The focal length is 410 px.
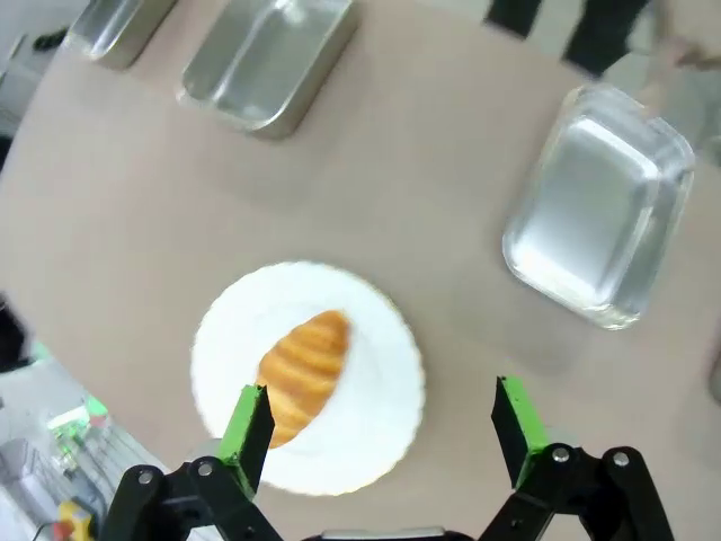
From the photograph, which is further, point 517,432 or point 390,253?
point 390,253

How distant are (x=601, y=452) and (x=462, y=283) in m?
0.217

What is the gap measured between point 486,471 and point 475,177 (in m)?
0.270

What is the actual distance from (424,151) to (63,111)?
1.668ft

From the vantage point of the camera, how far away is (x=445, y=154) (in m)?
0.352

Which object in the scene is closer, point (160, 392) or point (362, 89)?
point (362, 89)

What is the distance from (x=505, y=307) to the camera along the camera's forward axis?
34.0 centimetres

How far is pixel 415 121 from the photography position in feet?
1.172

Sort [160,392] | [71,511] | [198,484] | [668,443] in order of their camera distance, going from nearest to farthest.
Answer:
1. [198,484]
2. [668,443]
3. [160,392]
4. [71,511]

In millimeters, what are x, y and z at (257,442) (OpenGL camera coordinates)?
(-33, -51, -118)

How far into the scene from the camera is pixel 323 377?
0.337m

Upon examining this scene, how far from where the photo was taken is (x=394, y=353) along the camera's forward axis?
344 millimetres

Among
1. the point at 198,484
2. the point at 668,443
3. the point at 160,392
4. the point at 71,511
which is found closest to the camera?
the point at 198,484

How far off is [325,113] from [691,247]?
38.6 cm

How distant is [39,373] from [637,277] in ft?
2.768

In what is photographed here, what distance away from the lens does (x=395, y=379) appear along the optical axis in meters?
0.344

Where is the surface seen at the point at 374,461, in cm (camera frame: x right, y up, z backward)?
(1.2, -16.6, -34.6)

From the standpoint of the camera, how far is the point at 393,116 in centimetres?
36.1

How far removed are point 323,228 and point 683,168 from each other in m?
0.333

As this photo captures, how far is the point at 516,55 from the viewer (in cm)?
34.0

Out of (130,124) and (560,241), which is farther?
(130,124)

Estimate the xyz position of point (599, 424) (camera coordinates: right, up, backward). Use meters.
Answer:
(0.223, -0.136, -0.320)

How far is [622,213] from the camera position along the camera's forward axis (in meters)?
0.318
